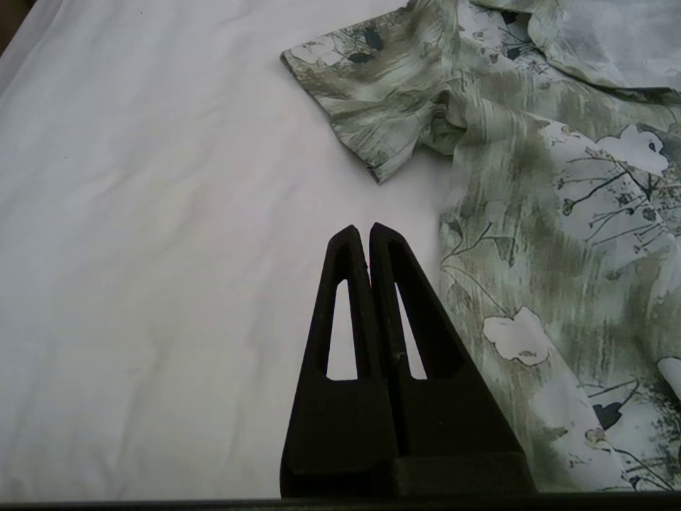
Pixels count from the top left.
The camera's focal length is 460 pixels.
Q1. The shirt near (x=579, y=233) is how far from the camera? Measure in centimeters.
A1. ~31.6 centimeters.

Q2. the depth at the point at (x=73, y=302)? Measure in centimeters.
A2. ~28.7 centimeters.

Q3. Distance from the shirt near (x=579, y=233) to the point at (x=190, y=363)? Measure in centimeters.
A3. ~26.7 centimeters.

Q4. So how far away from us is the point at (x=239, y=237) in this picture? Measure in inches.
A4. ~12.6 inches.

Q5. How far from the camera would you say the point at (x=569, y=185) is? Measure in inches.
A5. ~12.4 inches.

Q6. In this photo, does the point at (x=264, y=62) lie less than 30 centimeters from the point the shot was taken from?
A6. No.

